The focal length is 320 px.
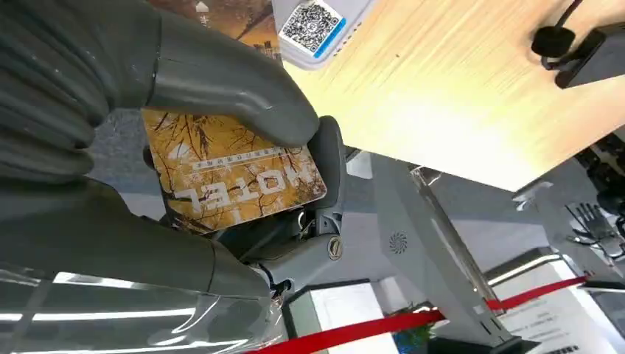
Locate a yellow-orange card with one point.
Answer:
(236,173)

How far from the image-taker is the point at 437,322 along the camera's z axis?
3.996 ft

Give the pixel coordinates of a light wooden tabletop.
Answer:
[442, 96]

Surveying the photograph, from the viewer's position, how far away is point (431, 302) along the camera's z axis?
1.218m

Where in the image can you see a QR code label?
(318,25)
